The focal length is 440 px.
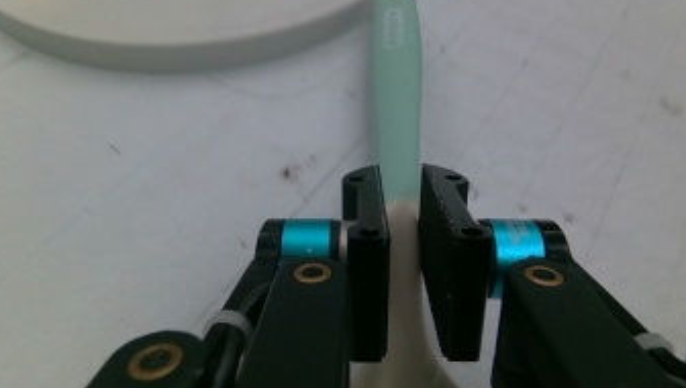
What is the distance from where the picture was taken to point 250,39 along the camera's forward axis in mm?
164

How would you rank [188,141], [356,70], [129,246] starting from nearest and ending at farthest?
[129,246]
[188,141]
[356,70]

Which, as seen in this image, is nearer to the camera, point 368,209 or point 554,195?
point 368,209

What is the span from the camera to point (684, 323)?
0.392 ft

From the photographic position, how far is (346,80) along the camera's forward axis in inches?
6.65

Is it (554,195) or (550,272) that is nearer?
(550,272)

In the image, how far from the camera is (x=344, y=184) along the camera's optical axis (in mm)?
99

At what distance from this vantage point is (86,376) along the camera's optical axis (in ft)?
0.354

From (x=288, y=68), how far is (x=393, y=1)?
0.160 ft

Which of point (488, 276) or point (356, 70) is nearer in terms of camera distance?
point (488, 276)

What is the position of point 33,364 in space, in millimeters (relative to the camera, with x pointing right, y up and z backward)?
(-74, -41, -109)

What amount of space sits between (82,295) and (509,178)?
131 mm

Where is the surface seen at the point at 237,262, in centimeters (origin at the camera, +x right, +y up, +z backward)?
(-2.9, -1.9, -12.6)

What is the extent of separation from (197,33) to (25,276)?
0.097 m

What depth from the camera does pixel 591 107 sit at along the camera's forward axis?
0.546ft

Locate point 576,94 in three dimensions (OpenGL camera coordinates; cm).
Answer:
(9.2, 3.9, -17.0)

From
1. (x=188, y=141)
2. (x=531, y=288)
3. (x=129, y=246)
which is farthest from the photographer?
(x=188, y=141)

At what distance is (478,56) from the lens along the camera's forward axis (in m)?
0.181

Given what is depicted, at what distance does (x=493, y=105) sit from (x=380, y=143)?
55 mm

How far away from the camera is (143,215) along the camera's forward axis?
5.23 inches

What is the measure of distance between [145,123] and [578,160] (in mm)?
150

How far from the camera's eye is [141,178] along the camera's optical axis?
14.0 cm

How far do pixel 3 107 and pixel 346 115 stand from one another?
11.8 cm
